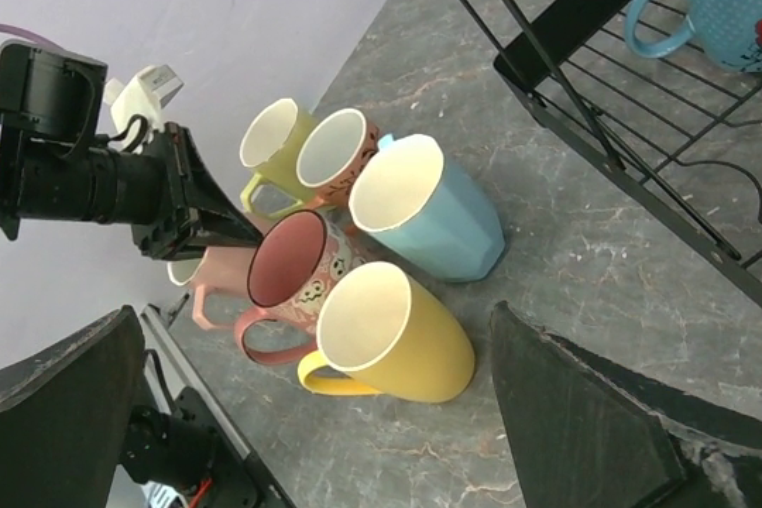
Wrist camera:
In the camera's image, would moving the pink cup at column 304, row 257 straight to the right head it toward the light blue cup at column 421, row 206?
[1] no [2] yes
[2] yes
If the photo is trimmed a little at a time from the top, which of the light blue cup at column 421, row 206 or the yellow mug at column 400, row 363 gets cut off first?
[1] the yellow mug [2] the light blue cup
[2] the light blue cup
If the light blue cup at column 421, row 206 were nudged slightly to the left in the image, would the gap between it and the pink cup at column 304, row 257 in the photo shrink?
[1] yes [2] no
[1] yes
If the photo is cropped starting at the lower edge, would the yellow mug be removed before the pink cup at column 304, row 257?
[1] no [2] yes
[2] yes
